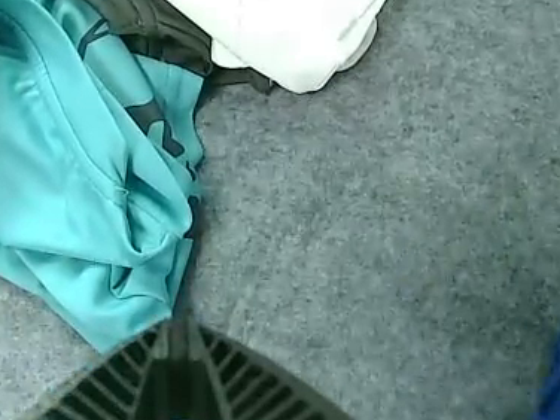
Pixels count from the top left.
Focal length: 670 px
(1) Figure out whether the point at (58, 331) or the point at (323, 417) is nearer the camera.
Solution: the point at (323, 417)
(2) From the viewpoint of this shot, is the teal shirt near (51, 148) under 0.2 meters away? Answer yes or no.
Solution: no
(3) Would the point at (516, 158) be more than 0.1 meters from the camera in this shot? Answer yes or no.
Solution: yes
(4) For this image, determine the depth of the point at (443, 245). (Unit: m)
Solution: 0.329 meters
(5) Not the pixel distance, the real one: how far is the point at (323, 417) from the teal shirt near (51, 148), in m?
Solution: 0.235 meters
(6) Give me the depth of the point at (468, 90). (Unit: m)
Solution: 0.350 meters
